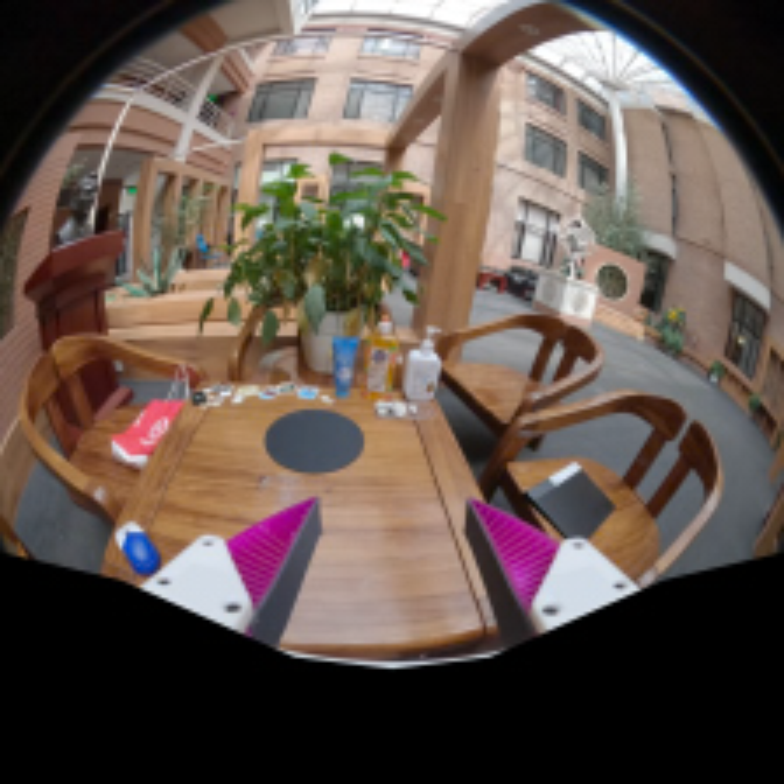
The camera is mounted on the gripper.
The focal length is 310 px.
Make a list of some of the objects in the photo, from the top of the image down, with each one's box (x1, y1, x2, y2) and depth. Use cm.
1. wooden chair: [228, 304, 298, 382]; 110.6 cm
2. wooden chair: [438, 315, 606, 434]; 129.6 cm
3. yellow liquid bottle: [368, 315, 399, 399]; 73.7 cm
4. white pump bottle: [402, 326, 441, 402]; 77.7 cm
5. blue tube: [332, 336, 360, 399]; 74.2 cm
6. red and white bag: [112, 368, 189, 469]; 62.3 cm
7. round black mat: [266, 410, 364, 472]; 63.3 cm
8. black notebook: [528, 462, 616, 539]; 72.9 cm

